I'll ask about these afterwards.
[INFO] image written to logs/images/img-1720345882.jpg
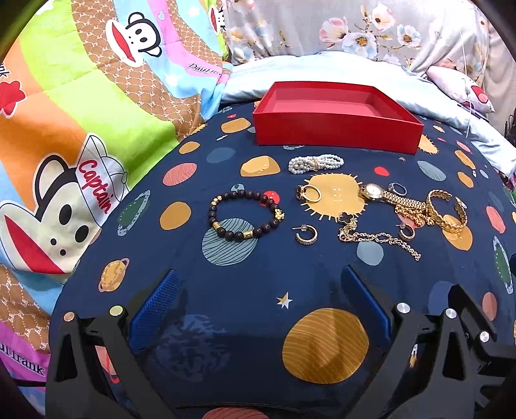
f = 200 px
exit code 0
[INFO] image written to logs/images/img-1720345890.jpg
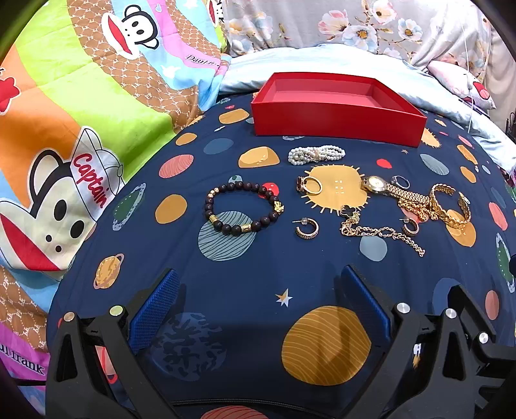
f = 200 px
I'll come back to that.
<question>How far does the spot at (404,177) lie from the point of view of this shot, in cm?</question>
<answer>17.3</answer>
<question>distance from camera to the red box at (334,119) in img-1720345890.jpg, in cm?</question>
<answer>21.4</answer>
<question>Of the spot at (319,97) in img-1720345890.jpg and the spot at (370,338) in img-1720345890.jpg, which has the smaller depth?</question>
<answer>spot at (370,338) in img-1720345890.jpg</answer>
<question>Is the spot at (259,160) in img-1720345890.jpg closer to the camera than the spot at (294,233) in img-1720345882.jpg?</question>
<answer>No</answer>
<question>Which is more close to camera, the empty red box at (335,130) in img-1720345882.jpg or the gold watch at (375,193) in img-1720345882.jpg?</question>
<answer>gold watch</answer>
